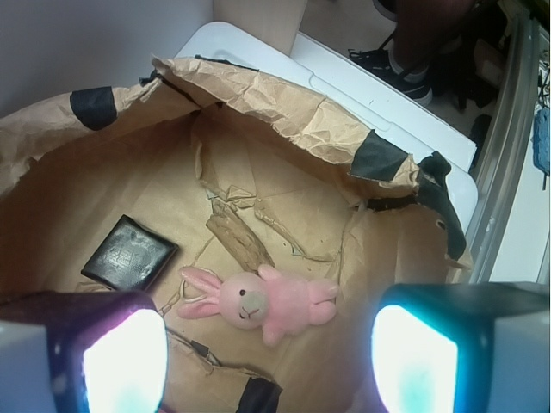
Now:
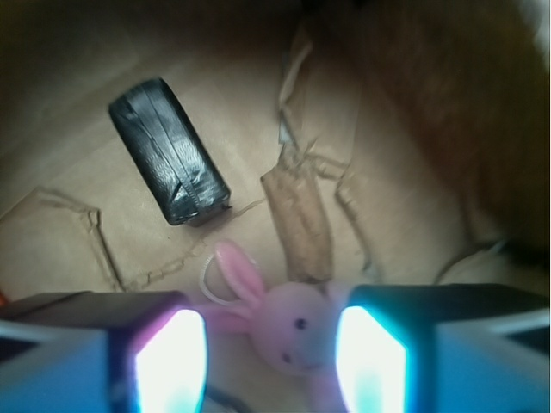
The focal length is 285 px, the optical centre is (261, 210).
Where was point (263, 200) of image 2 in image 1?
[213, 236]
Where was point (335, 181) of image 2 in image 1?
[252, 207]
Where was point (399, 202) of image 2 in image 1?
[297, 203]
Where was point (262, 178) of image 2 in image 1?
[206, 224]
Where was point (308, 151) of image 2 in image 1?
[228, 197]
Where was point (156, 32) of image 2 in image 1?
[111, 167]
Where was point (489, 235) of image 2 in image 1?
[356, 201]
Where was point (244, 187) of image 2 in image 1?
[198, 234]
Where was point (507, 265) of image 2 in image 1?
[372, 214]
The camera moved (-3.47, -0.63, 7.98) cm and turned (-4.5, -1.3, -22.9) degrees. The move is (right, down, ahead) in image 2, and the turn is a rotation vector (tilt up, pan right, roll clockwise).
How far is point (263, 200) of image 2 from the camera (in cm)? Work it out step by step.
Match in image 1: (213, 236)
Lens distortion: small
Corrected for the turn = (213, 236) rotated by (4.5, 1.3, 22.9) degrees = (218, 195)
Parallax in x = 218 - 263 = -45 px
Pixels from centre = 218 - 261 = -43 px
Depth = (focal length * move right - pixels from centre * move ahead) / parallax = (285 * (-3.47) - (-43) * 7.98) / (-45) = (-988.95 - (-343.14)) / (-45) = -645.81 / (-45) = 14.4 cm
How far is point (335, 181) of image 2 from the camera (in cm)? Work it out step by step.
Match in image 1: (252, 207)
Lens distortion: small
Corrected for the turn = (252, 207) rotated by (4.5, 1.3, 22.9) degrees = (265, 183)
Parallax in x = 265 - 335 = -70 px
Pixels from centre = 265 - 261 = 4 px
Depth = (focal length * move right - pixels from centre * move ahead) / parallax = (285 * (-3.47) - 4 * 7.98) / (-70) = (-988.95 - 31.92) / (-70) = -1020.87 / (-70) = 14.6 cm
